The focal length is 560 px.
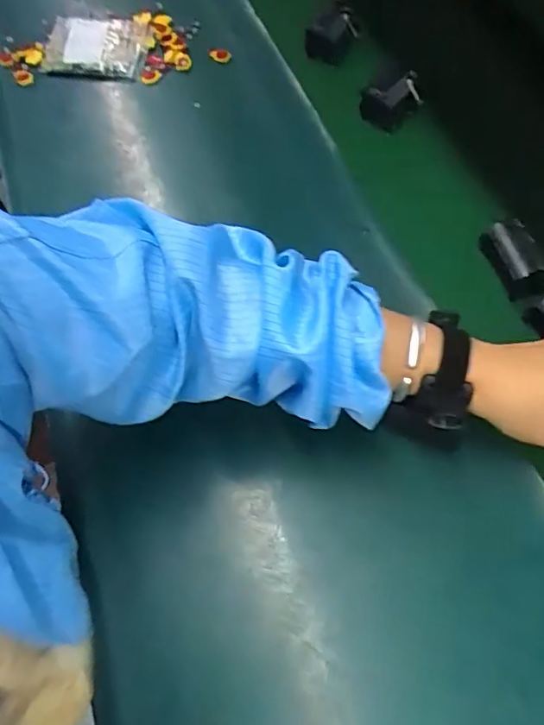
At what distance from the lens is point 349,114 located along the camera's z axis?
695 mm

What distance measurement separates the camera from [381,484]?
0.43m

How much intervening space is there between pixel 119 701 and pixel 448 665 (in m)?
0.22

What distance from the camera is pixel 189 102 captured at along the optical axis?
2.263 ft

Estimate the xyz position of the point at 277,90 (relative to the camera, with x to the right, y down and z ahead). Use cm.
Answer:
(0.7, -33.4, 68.4)

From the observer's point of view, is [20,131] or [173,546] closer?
[173,546]

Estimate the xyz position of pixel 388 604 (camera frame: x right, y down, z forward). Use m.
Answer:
(0.083, 0.174, 0.400)

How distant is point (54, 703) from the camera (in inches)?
11.78

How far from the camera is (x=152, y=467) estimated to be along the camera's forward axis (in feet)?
1.48

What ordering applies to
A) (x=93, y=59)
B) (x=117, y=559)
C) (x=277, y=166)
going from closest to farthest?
(x=117, y=559) → (x=277, y=166) → (x=93, y=59)

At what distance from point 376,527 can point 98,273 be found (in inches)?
10.78

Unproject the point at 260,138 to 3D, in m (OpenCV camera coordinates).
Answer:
(-0.014, -0.266, 0.662)

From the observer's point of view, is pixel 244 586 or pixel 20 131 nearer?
pixel 244 586

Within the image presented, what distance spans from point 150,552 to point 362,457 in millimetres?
180

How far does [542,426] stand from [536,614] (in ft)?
0.43

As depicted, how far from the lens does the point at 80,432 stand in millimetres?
457

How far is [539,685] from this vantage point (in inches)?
14.34

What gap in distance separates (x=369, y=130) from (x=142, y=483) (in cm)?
50.6

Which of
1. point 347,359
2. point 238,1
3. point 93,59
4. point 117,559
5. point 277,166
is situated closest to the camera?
point 347,359

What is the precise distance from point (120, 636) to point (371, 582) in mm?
185

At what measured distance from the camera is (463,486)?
42.5cm

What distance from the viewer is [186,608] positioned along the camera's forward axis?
0.41m
